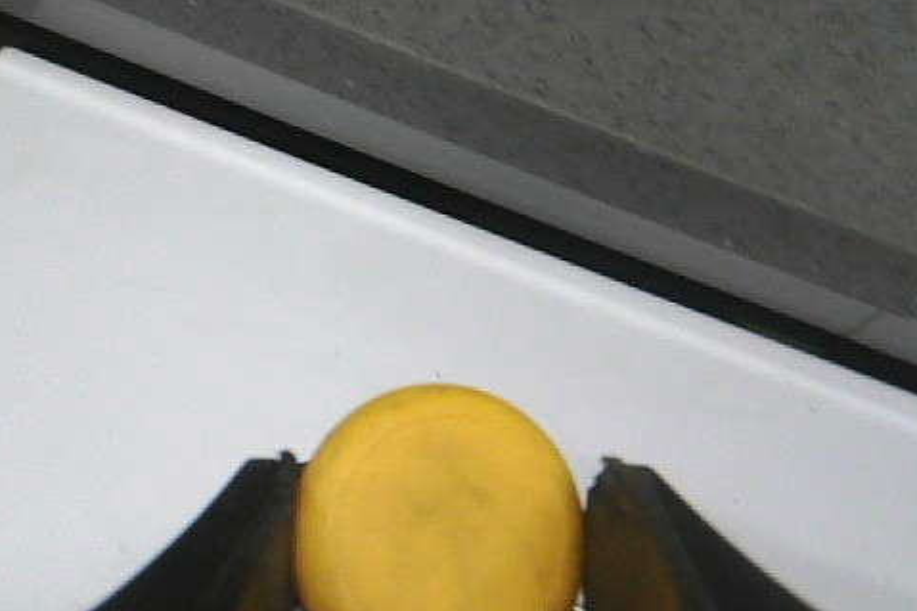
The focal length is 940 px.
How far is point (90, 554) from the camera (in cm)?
34.1
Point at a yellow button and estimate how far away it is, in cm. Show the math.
Location: (439, 516)
Opposite edges: (297, 543), (581, 543)
Size in pixels = 581 − 297 = 284 px
True size ≈ 3.6 cm
Depth = focal length × true size ÷ size in pixels = 940 × 3.6 ÷ 284 = 11.9 cm
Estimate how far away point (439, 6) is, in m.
0.36
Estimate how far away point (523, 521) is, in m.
0.12
